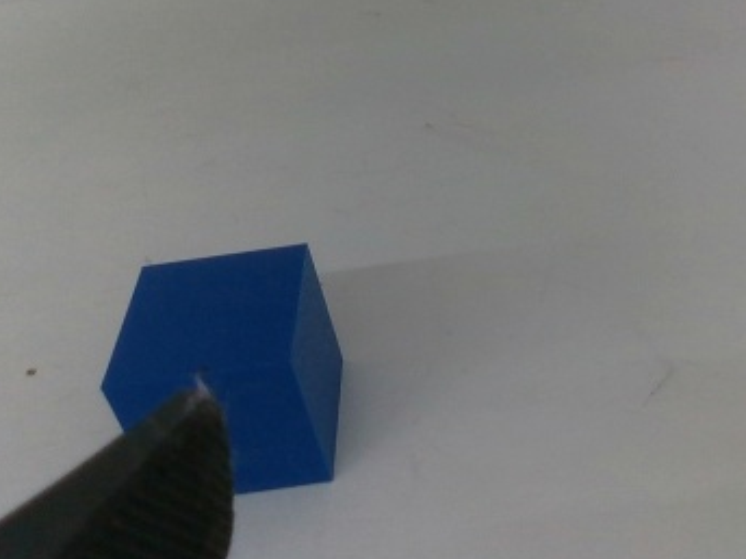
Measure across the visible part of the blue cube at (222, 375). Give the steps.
True span ≈ 6.7 cm
Edges: (206, 257), (238, 491)
Apparent span = √((238 - 206)² + (491 - 257)²) = 236 px
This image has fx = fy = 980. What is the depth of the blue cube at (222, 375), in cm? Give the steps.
Distance from the camera = focal length × true span / apparent span = 980 × 6.7 / 236 = 27.8 cm
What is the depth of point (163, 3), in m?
0.60
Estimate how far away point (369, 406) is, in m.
0.30
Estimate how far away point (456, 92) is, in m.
0.46
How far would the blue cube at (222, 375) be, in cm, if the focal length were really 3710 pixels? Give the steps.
Distance from the camera = focal length × true span / apparent span = 3710 × 6.7 / 236 = 105.3 cm
